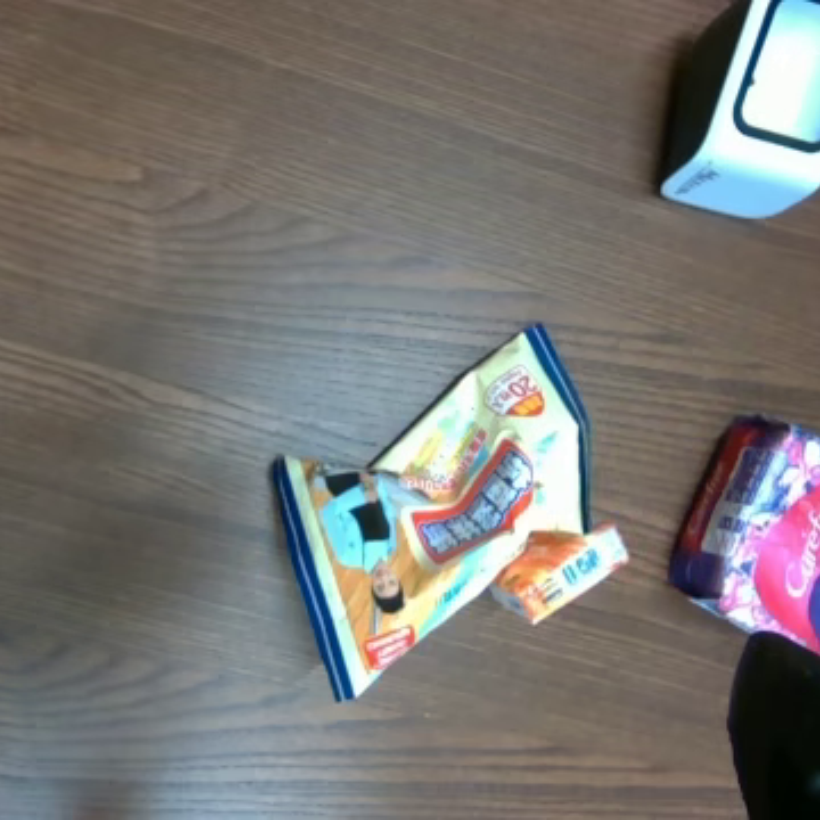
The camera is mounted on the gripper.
What's the distance from my viewpoint to the yellow packet at x=406, y=527 in meters? A rough figure will do. Answer in JSON. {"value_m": 0.42}
Which way is the yellow packet at x=406, y=527 from the fingertips, left or right, and how far in meters? A rough figure will do. Answer in JSON. Positive means right. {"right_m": 0.04}
